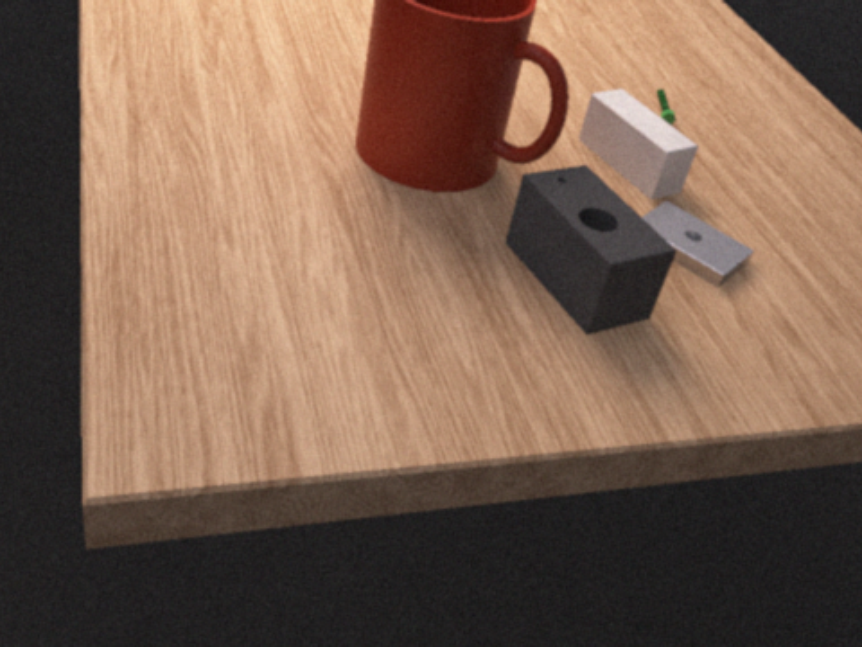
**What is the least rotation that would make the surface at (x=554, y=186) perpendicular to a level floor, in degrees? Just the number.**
89

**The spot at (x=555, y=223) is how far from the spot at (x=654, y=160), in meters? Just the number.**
0.13

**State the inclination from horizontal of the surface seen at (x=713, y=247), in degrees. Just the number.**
0

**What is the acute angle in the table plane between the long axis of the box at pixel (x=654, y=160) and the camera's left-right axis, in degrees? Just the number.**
58

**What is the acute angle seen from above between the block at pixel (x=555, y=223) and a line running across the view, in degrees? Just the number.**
62

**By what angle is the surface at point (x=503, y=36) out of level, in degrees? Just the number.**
90

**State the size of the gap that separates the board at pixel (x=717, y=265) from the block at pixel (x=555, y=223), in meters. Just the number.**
0.04

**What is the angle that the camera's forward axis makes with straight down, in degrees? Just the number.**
50

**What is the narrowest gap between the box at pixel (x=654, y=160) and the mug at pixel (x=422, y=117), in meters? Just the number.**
0.07

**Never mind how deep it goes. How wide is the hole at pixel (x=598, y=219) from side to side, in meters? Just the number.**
0.02

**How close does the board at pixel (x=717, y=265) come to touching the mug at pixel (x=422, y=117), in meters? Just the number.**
0.06

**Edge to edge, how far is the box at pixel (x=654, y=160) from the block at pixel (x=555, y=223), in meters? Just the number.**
0.08

